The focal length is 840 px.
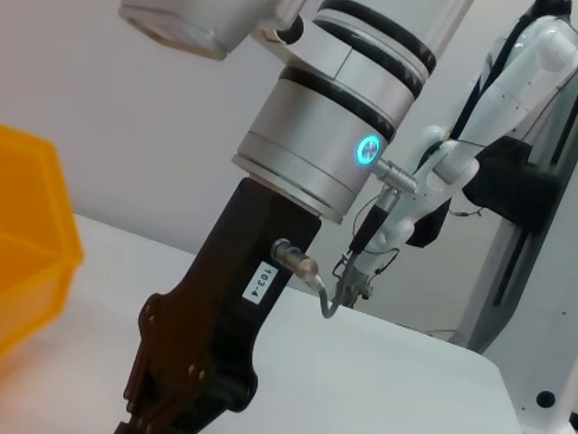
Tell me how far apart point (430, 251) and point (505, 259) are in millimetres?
516

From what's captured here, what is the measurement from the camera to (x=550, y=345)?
1.975m

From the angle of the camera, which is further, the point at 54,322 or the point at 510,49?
the point at 510,49

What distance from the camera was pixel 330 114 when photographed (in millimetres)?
346

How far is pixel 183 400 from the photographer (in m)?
0.354

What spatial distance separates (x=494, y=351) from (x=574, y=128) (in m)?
0.549

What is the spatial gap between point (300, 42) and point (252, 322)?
118 millimetres

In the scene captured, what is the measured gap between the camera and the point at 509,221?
1.989 metres

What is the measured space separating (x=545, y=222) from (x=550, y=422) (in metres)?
0.482

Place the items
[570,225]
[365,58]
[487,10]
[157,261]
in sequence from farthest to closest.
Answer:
[487,10] > [570,225] > [157,261] > [365,58]

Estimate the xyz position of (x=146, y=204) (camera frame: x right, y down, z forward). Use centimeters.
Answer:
(-14.0, -1.2, 82.5)

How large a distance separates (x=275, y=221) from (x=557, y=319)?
174.6cm

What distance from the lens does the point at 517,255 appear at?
6.584 feet

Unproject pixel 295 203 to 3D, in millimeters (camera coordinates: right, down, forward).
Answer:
(3, -6, 350)

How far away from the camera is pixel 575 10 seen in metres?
2.515

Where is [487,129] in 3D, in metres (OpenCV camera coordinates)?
(0.429, -0.189, 1.847)

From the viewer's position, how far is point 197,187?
0.816 metres

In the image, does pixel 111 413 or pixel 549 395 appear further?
pixel 549 395

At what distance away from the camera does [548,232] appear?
6.357 feet

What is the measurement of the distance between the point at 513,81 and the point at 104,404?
5.022 feet

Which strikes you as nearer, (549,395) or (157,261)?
(157,261)

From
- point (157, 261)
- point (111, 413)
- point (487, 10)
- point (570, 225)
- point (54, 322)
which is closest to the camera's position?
point (111, 413)

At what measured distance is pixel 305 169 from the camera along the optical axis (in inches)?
13.49
